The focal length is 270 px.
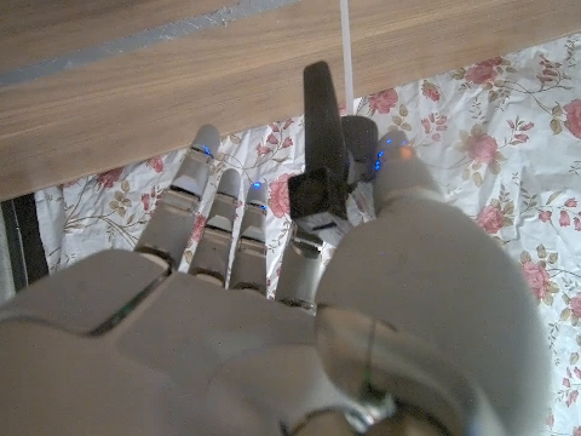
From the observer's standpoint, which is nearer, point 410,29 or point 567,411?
point 410,29

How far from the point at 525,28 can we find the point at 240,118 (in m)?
0.539

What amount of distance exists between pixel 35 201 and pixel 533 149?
974 millimetres

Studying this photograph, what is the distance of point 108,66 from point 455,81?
61.3cm

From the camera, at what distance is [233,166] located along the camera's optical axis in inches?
21.36

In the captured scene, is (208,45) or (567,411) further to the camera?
(567,411)

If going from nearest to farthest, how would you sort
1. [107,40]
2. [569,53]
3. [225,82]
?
[107,40]
[225,82]
[569,53]

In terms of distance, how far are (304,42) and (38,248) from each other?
61.5cm

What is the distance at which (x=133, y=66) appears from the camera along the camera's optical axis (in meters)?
0.312

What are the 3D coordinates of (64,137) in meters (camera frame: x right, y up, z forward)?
(-0.327, 0.107, 0.388)

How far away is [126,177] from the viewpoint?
0.536 meters

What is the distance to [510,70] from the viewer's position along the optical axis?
0.575 meters

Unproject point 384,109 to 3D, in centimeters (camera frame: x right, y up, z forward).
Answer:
(19.1, 20.3, 56.3)

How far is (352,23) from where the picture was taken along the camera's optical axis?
36.1 cm

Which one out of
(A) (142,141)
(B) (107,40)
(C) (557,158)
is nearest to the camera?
(B) (107,40)

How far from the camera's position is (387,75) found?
20.30 inches

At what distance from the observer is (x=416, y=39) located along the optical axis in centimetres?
43.9

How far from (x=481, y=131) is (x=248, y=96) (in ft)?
1.474

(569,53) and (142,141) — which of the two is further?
(569,53)

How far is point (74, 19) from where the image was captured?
245 mm

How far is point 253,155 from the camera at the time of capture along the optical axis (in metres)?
0.547

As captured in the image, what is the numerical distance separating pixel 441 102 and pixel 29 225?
0.865 metres

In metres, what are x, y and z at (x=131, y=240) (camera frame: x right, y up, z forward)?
(-0.314, -0.041, 0.525)
